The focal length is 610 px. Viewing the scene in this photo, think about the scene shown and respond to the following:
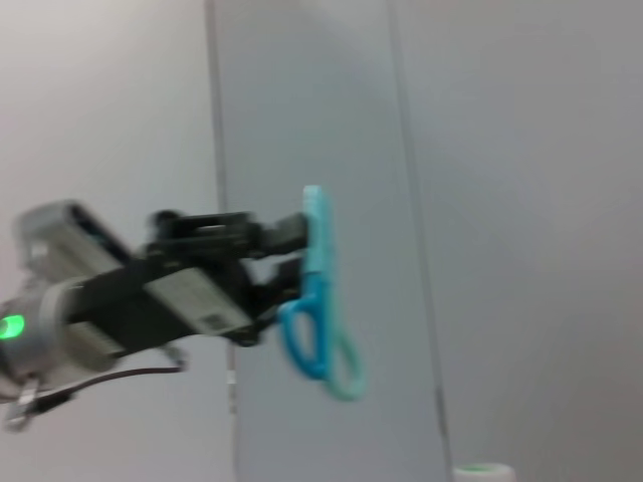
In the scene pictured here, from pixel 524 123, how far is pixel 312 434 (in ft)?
1.490

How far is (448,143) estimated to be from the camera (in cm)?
63.7

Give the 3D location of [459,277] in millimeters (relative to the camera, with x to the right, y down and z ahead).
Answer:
(132, 36, 615)

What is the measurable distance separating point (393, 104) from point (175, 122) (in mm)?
418

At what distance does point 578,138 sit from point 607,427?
243mm

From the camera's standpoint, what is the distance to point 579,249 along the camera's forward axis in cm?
52.4

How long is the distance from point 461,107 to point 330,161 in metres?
0.205

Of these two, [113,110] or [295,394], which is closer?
[295,394]

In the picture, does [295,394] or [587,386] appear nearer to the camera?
[587,386]

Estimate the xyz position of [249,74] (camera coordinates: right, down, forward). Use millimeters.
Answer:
(-121, -258, 937)

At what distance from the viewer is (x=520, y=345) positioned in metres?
0.560

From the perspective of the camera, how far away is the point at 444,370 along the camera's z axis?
2.046 ft

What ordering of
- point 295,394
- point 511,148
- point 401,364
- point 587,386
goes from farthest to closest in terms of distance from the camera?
point 295,394, point 401,364, point 511,148, point 587,386

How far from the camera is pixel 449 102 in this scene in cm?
64.0

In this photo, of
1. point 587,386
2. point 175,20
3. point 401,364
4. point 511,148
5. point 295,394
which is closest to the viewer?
point 587,386

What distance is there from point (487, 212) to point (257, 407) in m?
0.454

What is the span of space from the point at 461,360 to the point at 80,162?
0.591 m

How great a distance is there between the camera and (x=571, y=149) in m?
0.536

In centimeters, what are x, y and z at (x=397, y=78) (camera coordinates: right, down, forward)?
(7.9, -18.8, 70.1)

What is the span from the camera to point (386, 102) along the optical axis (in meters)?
0.711

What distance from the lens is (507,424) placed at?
566 millimetres

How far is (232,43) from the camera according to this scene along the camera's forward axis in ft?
3.229

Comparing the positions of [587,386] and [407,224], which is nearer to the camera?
[587,386]
